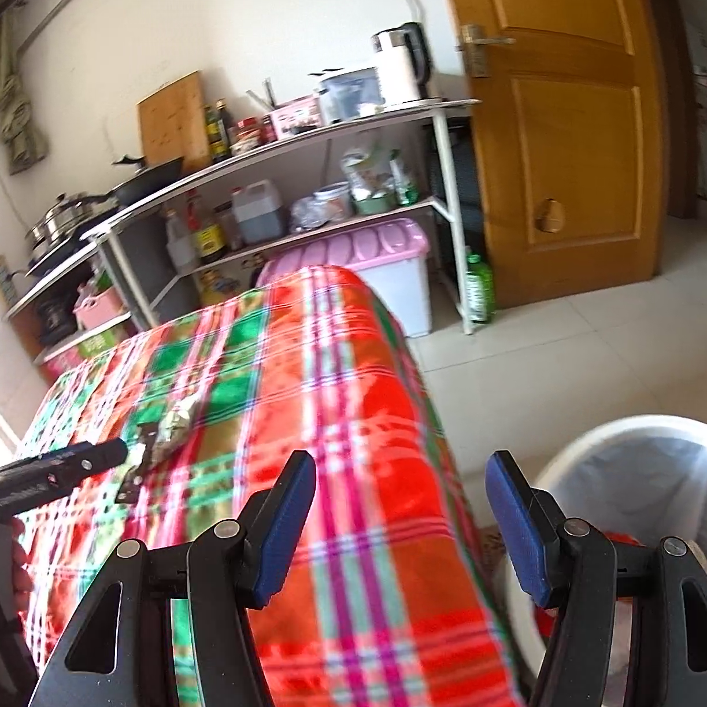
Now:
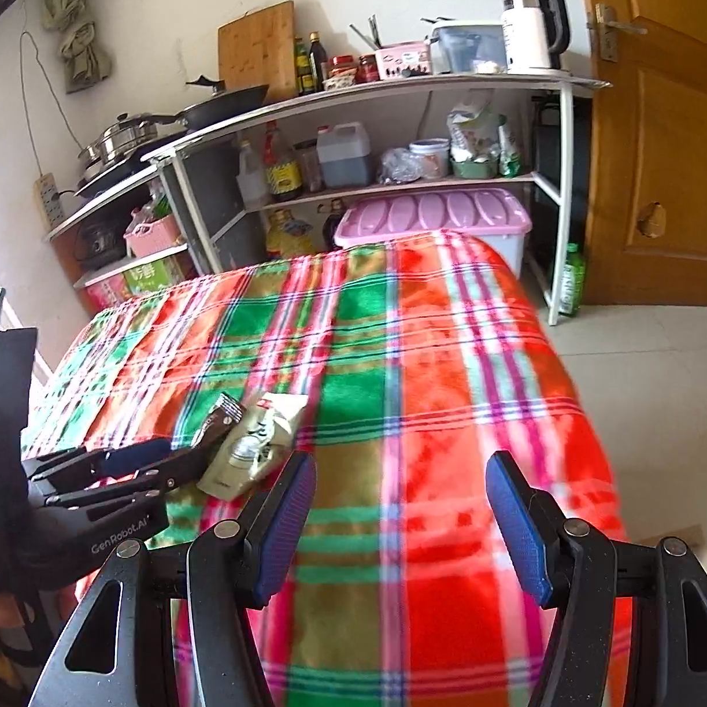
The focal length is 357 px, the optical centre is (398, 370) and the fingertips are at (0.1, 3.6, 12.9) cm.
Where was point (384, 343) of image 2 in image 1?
[255, 355]
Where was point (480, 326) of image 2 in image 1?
[320, 330]
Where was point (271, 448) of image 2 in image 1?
[177, 431]
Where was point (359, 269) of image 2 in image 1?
[246, 308]
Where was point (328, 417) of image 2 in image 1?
[213, 407]
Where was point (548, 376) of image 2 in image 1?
[364, 354]
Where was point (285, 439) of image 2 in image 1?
[184, 423]
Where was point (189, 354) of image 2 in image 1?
[130, 389]
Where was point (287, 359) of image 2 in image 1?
[193, 379]
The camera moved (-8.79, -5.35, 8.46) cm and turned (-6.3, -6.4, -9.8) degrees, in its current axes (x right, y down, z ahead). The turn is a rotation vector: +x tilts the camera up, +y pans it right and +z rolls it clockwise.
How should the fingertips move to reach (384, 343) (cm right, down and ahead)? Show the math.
Same point in image 1: (255, 355)
Lens distortion: too large to triangulate
Depth ≈ 26.0 cm
Right of the camera = (x − centre x) × depth ÷ focal length = (384 − 398) × 26.0 ÷ 357 = -1.0 cm
Down from the camera = (y − centre y) × depth ÷ focal length = (343 − 370) × 26.0 ÷ 357 = -2.0 cm
Offset = (right, down, depth) − fingertips = (-1.0, -2.0, 26.0) − (0.1, 3.6, 12.9) = (-1.1, -5.6, 13.1) cm
Between the fingers? no
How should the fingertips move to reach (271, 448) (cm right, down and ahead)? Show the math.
Same point in image 1: (177, 431)
Lens distortion: large, but it has little effect on this depth
Corrected for the turn = (177, 431) rotated by (6.3, 6.4, 9.8) degrees = (227, 356)
Disparity in y = 356 − 448 = -92 px
Pixels from centre = 356 − 370 = -14 px
Depth = (focal length × move down − pixels from centre × move ahead) ÷ disparity = (357 × (-5.35) − (-14) × 8.46) ÷ (-92) = (-1909.95 − (-118.44)) ÷ (-92) = -1791.51 ÷ (-92) = 19.5 cm
Right of the camera ≈ -7.4 cm
Down from the camera ≈ 4.6 cm
Offset = (right, down, depth) − fingertips = (-7.4, 4.6, 19.5) − (0.1, 3.6, 12.9) = (-7.5, 1.0, 6.6) cm
Between the fingers? no
